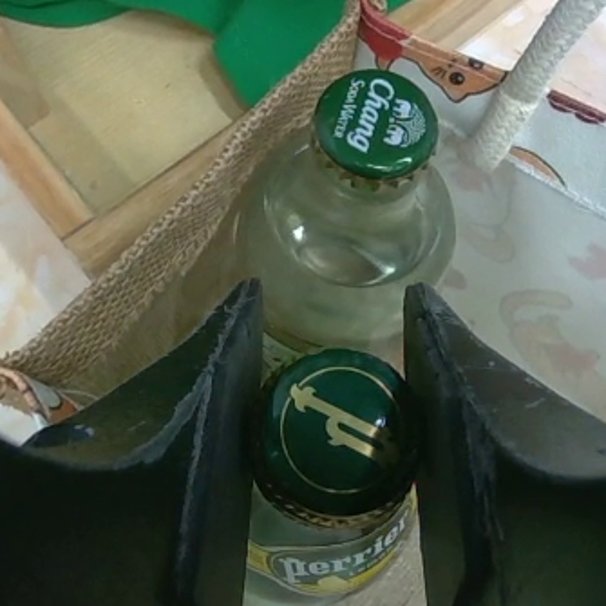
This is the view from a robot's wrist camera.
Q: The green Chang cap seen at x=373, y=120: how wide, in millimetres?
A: roughly 26 mm
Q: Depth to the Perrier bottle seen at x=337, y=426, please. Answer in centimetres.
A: roughly 11.0 cm
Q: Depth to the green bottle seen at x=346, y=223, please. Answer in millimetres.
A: roughly 166 mm
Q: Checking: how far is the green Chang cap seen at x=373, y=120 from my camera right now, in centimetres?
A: roughly 14.8 cm
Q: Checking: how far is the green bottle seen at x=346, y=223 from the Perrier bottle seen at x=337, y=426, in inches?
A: roughly 2.5 in
